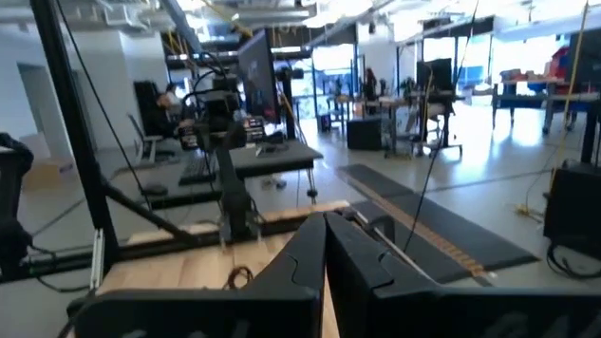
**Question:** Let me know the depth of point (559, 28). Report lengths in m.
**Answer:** It's 5.300 m away.

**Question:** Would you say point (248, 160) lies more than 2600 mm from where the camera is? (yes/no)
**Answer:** no

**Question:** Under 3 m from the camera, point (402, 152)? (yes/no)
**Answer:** no

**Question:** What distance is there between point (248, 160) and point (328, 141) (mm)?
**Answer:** Close to 5290 mm.

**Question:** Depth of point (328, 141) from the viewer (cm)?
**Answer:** Close to 653.4 cm.

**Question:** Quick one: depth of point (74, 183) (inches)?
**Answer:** Point (74, 183) sits about 188.6 in away.

